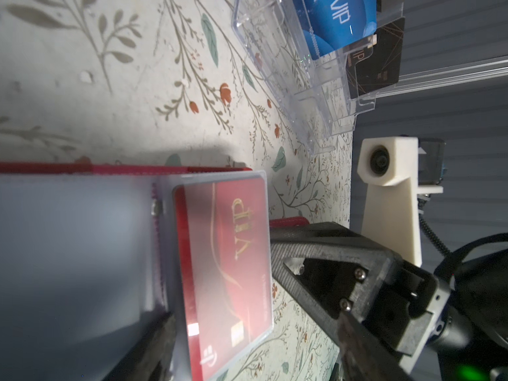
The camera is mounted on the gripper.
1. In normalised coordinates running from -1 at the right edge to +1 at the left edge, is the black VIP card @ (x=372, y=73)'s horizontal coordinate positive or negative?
Negative
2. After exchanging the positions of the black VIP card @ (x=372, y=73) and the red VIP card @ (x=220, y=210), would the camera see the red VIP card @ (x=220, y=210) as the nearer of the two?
No
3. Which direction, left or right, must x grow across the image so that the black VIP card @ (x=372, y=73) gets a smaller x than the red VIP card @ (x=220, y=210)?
Left
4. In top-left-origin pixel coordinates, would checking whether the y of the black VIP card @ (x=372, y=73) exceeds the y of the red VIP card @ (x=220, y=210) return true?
No
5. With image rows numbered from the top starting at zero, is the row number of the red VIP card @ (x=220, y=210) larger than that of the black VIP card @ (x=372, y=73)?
Yes
